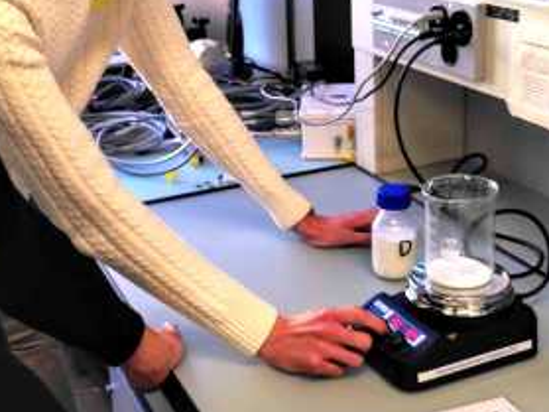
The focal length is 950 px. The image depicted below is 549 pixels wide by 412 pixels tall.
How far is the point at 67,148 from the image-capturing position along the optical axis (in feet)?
3.80

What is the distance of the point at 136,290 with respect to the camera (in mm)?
1434

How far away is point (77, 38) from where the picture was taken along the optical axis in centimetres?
142

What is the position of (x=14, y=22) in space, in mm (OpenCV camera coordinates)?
(-316, -222, 1131)

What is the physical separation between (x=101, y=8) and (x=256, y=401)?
705 mm

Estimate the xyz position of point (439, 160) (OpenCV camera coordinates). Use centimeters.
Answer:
(32, -9, 185)

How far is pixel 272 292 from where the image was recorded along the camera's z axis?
1.39 metres

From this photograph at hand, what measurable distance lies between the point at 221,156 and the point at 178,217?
0.15 metres

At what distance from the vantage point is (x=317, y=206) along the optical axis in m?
1.68

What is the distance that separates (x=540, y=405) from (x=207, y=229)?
67 centimetres

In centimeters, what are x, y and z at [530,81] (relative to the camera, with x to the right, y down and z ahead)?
(36, -17, 132)

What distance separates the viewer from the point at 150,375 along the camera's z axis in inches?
47.5

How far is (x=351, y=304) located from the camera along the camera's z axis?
135 centimetres

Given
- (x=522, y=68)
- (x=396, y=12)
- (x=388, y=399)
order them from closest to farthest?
(x=388, y=399) < (x=522, y=68) < (x=396, y=12)

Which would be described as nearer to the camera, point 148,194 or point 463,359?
point 463,359

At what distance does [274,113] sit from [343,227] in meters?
0.72

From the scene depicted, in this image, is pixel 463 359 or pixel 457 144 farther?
pixel 457 144

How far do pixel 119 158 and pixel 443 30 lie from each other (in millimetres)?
837

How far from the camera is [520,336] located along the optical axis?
3.90 ft

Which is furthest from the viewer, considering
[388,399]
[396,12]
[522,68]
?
[396,12]

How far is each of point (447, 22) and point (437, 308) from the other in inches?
19.0

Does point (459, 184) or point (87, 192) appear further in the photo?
point (459, 184)

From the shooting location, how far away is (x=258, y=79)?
2.50m
